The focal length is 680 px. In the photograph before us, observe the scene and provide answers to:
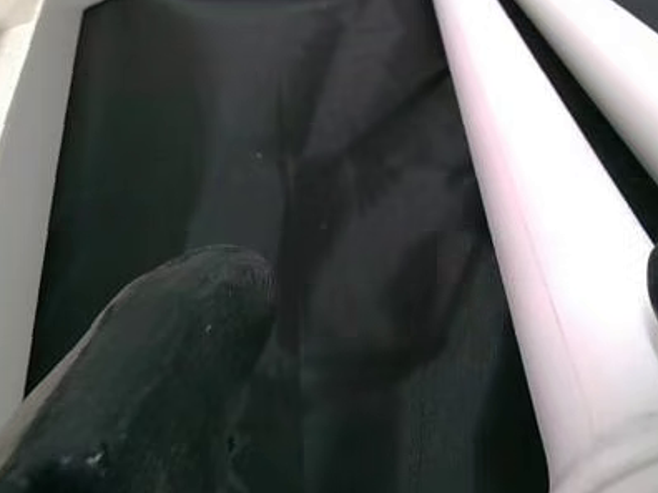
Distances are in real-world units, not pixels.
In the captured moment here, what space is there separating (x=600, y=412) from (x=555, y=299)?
0.03m

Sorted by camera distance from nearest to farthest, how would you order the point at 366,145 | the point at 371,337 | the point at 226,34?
the point at 371,337
the point at 366,145
the point at 226,34

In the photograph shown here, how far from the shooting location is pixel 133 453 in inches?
2.53

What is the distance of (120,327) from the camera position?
74mm

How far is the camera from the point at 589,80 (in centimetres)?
21.5

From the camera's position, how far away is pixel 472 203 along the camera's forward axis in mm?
206

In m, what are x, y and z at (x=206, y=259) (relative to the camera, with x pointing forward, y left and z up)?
(0.090, 0.016, -0.002)

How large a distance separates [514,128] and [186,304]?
0.12 m

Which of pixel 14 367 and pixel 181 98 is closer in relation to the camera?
pixel 14 367

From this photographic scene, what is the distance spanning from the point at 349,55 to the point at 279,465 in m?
0.18

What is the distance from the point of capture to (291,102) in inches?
10.14

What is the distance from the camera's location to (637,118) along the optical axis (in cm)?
18.7

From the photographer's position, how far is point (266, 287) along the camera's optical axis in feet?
0.32

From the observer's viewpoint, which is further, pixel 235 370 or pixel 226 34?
pixel 226 34

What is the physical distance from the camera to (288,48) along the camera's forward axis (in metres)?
0.29

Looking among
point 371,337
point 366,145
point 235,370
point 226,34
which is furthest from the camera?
point 226,34

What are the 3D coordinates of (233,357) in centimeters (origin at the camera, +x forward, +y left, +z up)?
(8.4, 1.1, -1.3)

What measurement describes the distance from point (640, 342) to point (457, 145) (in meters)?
0.14

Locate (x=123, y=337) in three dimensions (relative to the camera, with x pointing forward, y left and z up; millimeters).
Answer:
(72, 21, -9)

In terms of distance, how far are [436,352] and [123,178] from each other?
0.426 feet

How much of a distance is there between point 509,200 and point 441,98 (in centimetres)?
10.7

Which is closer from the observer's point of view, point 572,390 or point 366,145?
point 572,390

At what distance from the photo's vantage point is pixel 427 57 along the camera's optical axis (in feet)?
0.90
